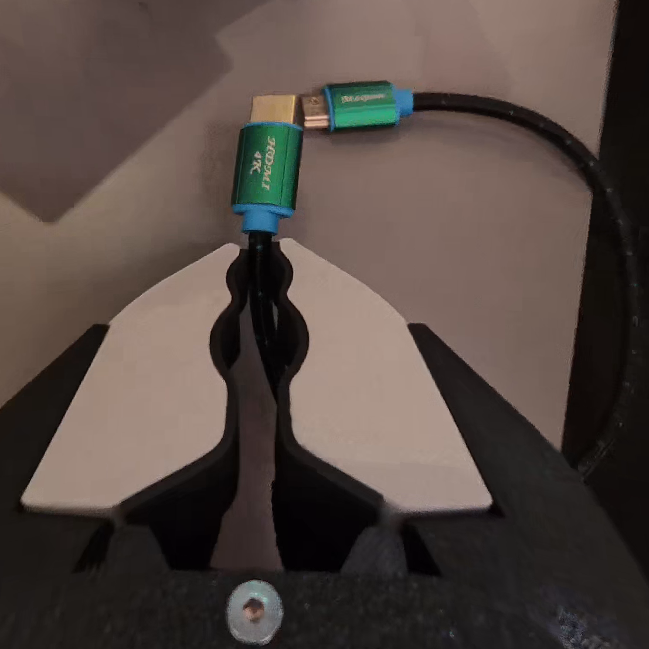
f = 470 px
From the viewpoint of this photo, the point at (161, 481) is 6.5 centimeters away.
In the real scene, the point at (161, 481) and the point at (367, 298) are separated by 5.8 centimeters, point to point.
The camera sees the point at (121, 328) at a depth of 9.0 centimeters.
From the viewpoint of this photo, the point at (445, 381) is 8.7 centimeters away.
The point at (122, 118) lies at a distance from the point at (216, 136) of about 3.6 centimeters.
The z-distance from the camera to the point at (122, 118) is 16.3 centimeters.
